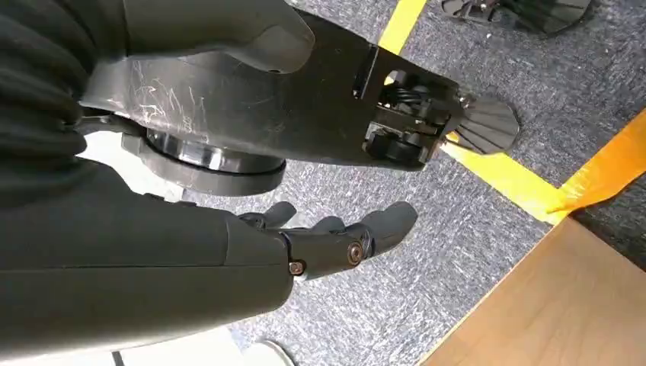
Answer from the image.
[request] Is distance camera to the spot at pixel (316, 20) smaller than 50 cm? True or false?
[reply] true
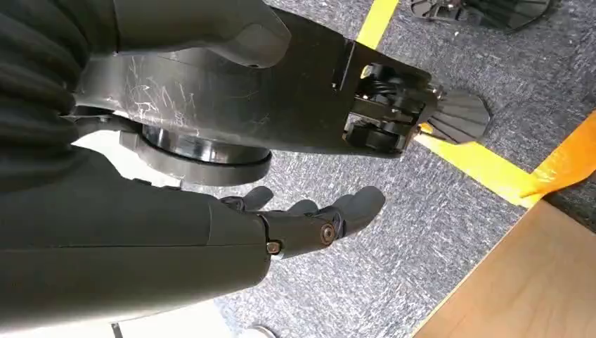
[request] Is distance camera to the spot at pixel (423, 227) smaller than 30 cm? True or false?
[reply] false
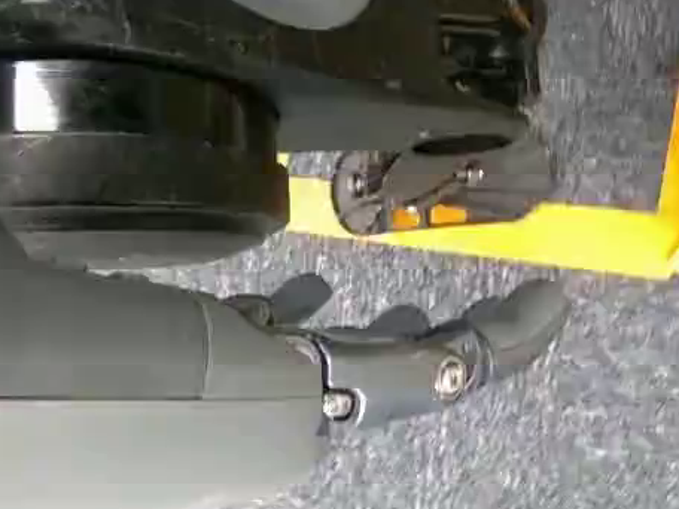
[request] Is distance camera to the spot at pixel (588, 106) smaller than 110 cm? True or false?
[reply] true
